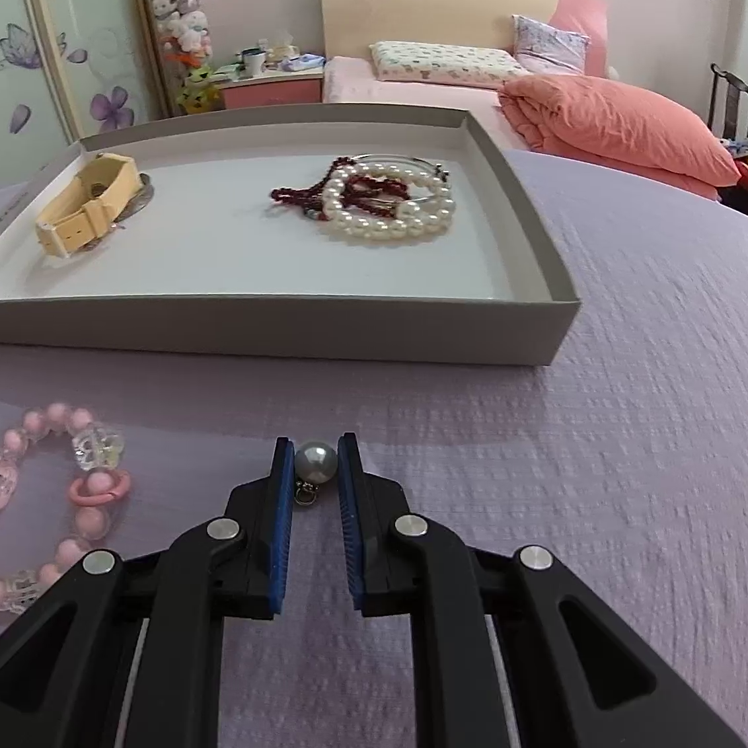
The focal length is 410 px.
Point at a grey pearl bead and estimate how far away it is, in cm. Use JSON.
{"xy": [315, 459], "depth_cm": 12.0}
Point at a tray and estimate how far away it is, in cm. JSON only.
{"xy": [216, 268], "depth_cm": 19.1}
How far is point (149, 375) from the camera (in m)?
0.154
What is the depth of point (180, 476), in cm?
12.6
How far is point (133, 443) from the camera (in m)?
0.135
